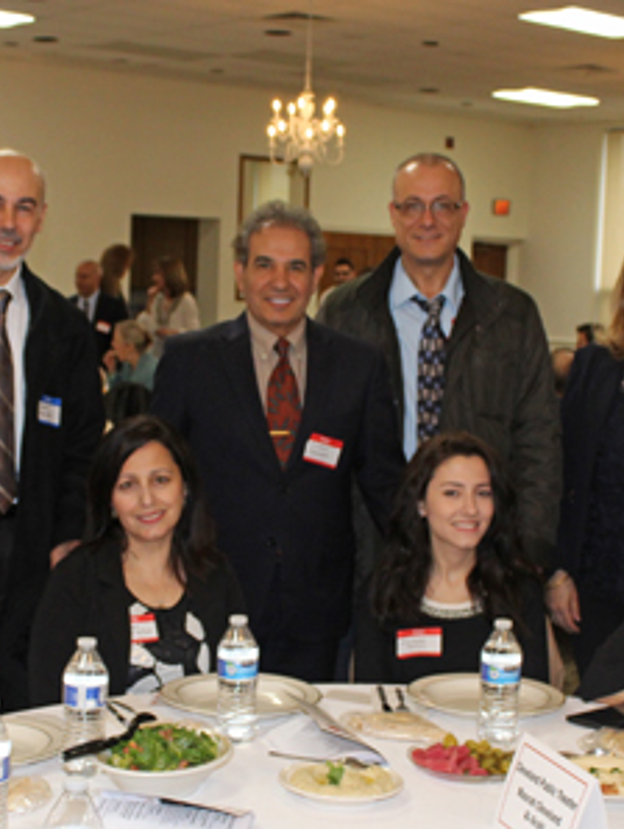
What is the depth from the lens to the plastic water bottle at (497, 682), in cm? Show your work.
Edge pixels: (504, 617), (497, 746)
True size parallel to the image plane ≈ 24.7 cm
Size in pixels = √((504 − 497)² + (746 − 617)²) = 129 px
Focal length ≈ 1290 px
Depth = focal length × true size ÷ size in pixels = 1290 × 24.7 ÷ 129 = 247.0 cm
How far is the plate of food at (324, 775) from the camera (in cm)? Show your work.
Edge pixels: (279, 778), (402, 787)
True size parallel to the image plane ≈ 19.8 cm
Size in pixels = √((402 − 279)² + (787 − 778)²) = 123 px
Depth = focal length × true size ÷ size in pixels = 1290 × 19.8 ÷ 123 = 207.7 cm
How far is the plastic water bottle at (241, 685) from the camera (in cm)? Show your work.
Edge pixels: (237, 614), (237, 741)
True size parallel to the image plane ≈ 23.9 cm
Size in pixels = 741 − 614 = 127 px
Depth = focal length × true size ÷ size in pixels = 1290 × 23.9 ÷ 127 = 242.8 cm
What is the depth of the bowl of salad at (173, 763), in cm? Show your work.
Edge pixels: (98, 759), (227, 758)
True size parallel to the image plane ≈ 20.3 cm
Size in pixels = √((227 − 98)² + (759 − 758)²) = 129 px
Depth = focal length × true size ÷ size in pixels = 1290 × 20.3 ÷ 129 = 203.0 cm
